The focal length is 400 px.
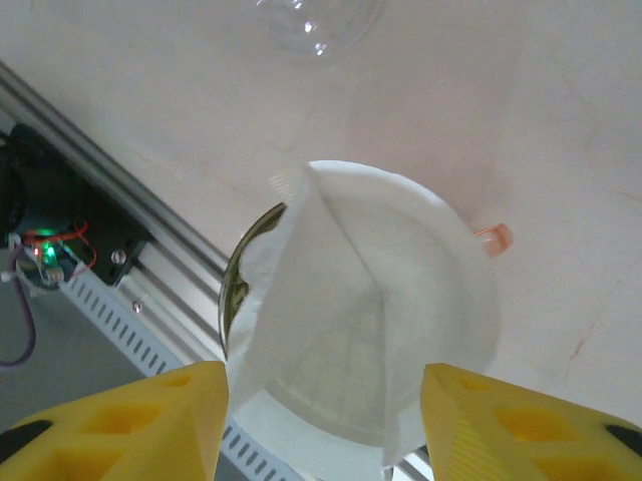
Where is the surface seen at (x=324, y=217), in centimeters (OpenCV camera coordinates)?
(0.2, -0.9, 15.3)

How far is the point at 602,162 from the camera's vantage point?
26.1 centimetres

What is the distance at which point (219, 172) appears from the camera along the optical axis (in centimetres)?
34.9

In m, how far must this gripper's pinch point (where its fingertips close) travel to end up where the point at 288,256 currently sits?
0.059

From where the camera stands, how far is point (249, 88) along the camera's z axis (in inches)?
13.23

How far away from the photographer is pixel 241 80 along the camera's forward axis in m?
0.338

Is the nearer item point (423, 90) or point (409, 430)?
point (409, 430)

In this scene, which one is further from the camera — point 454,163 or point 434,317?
point 454,163

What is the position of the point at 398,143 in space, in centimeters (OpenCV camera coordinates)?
(6.1, -7.4, 30.1)

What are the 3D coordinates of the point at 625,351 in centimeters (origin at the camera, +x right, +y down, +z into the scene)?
(20.6, 7.4, 26.2)

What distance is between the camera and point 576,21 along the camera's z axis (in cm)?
26.1

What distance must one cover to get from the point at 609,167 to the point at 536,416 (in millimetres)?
257

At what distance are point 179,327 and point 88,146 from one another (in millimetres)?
205

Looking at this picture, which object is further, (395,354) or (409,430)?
(395,354)

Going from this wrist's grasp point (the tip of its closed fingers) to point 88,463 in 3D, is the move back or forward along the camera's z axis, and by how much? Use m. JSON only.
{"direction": "back", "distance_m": 0.035}

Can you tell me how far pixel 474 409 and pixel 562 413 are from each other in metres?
0.015

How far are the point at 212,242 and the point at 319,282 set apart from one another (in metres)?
0.210

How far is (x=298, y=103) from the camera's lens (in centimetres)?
32.3

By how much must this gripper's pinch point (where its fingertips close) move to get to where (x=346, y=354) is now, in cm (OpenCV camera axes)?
(1.2, 2.0, 9.1)

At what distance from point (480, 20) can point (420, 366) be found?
0.252 meters

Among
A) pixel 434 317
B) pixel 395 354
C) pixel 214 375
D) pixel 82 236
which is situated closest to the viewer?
pixel 214 375

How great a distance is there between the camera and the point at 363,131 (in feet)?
1.011

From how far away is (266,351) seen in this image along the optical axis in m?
0.154

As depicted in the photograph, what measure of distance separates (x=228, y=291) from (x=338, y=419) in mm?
69

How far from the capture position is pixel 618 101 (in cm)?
25.6

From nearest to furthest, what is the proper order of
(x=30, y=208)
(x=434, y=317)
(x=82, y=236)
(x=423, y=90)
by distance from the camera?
1. (x=434, y=317)
2. (x=423, y=90)
3. (x=30, y=208)
4. (x=82, y=236)

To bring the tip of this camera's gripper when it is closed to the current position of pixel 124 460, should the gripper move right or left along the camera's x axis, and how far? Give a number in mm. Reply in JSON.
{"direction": "left", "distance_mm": 28}
